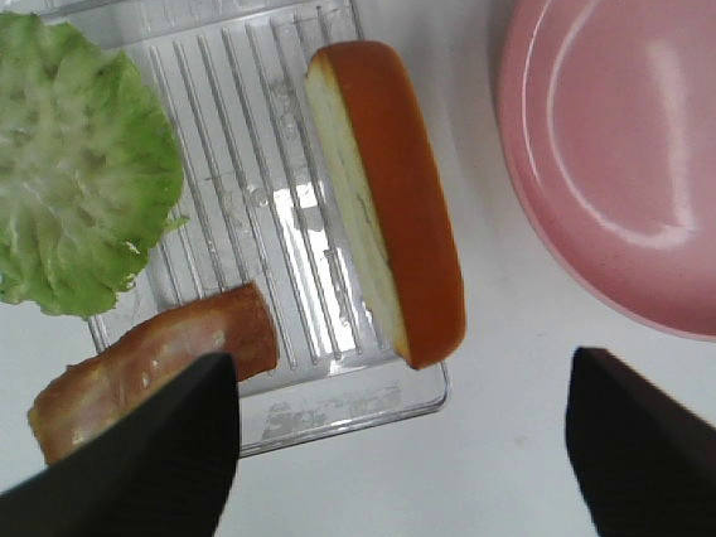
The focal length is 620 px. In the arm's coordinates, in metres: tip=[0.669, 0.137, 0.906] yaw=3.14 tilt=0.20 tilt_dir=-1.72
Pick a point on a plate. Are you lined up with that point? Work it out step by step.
Plate: at (668, 146)
Spot straight below the gripper: (392, 322)
Error right in the picture ≈ 0.130 m
Error up in the picture ≈ 0.044 m
Picture right, in the arm's axes = (cos(yaw), sin(yaw)) = (cos(3.14), sin(3.14)) = (-1.000, 0.002)
Picture up, in the arm's axes = (-sin(yaw), cos(yaw)) = (-0.002, -1.000)
Move = error right × picture right + error up × picture up = 0.130 × (-1.000, 0.002) + 0.044 × (-0.002, -1.000) = (-0.130, -0.044) m
New position = tip + move = (0.669, 0.137) + (-0.130, -0.044) = (0.539, 0.093) m
Distance to move = √((-0.130)² + (-0.044)²) = 0.137 m
Lined up (within 0.02 m)? 0.137 ≥ 0.02, so no
